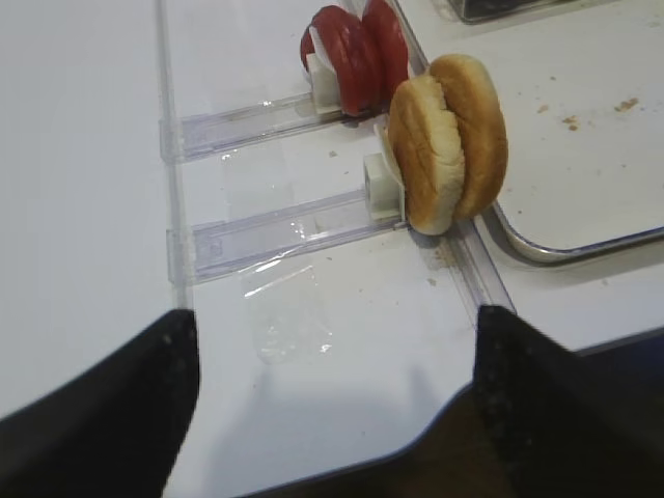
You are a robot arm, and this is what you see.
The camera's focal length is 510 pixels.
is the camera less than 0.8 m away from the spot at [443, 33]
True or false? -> true
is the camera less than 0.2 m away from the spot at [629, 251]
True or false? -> false
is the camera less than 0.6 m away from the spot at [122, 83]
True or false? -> true
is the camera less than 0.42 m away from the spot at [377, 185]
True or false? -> true
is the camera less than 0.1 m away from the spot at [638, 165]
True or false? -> false
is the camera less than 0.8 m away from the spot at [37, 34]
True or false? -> true
